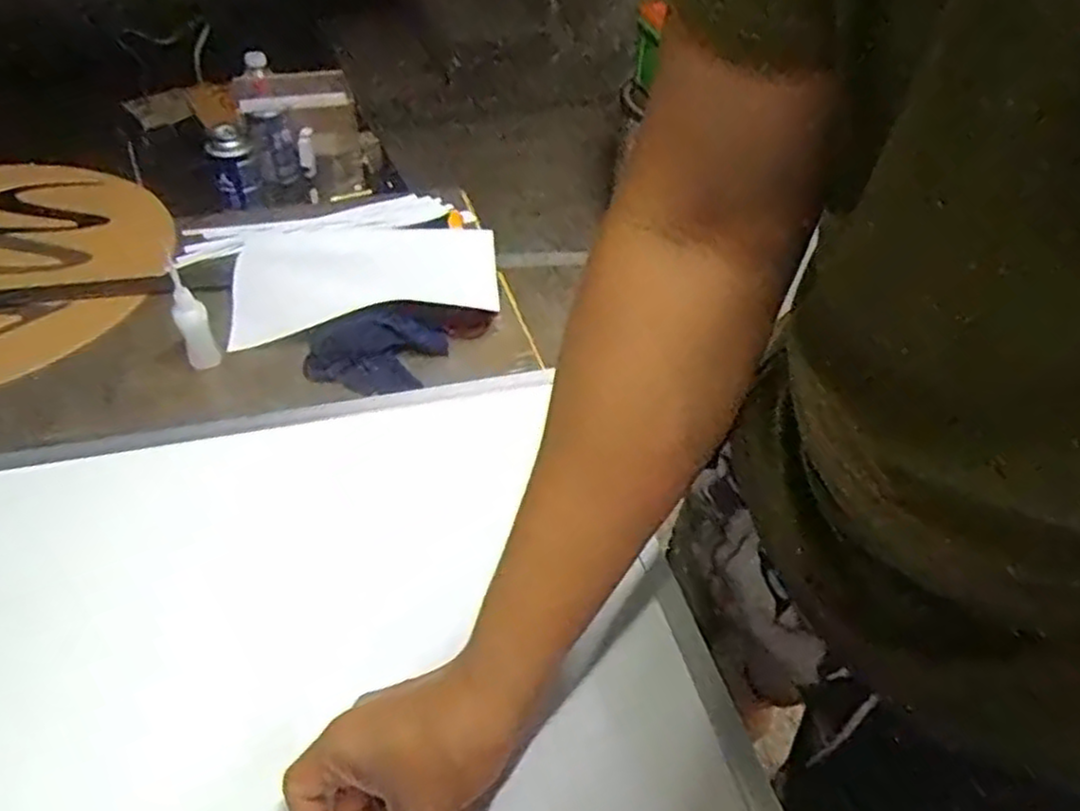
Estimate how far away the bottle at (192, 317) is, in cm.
70.0
